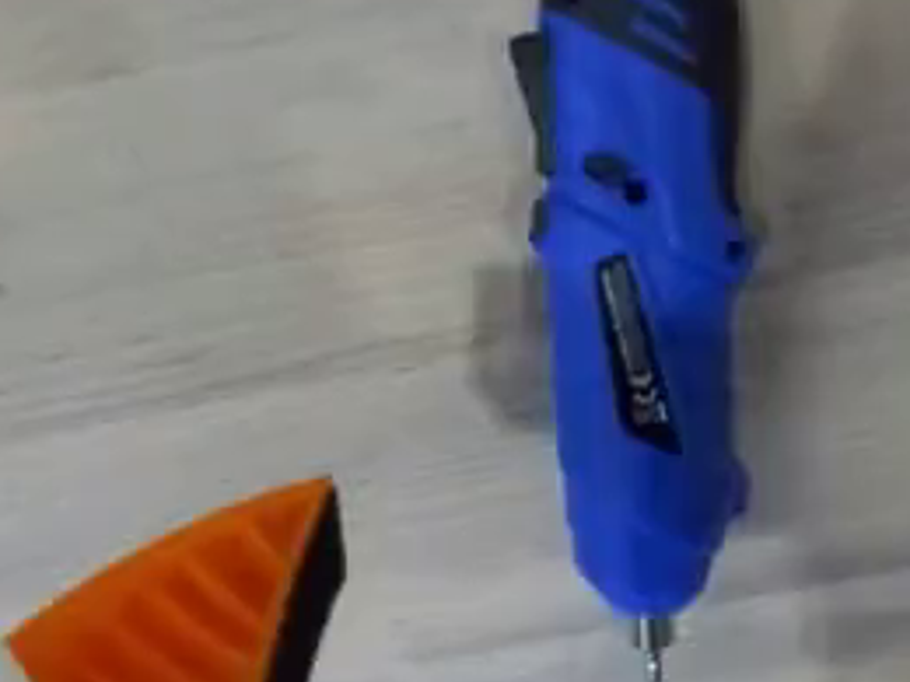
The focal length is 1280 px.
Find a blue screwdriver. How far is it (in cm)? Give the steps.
Position in the image: (631, 54)
Endpoints: (546, 277), (749, 265)
Apparent size = sqrt((749 - 546)^2 + (277 - 265)^2) = 203 px
Real size ≈ 5.0 cm
Depth = focal length * real size / apparent size = 1280 * 5.0 / 203 = 31.5 cm
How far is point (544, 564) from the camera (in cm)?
37.5
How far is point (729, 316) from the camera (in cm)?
32.5
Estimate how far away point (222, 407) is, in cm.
36.6
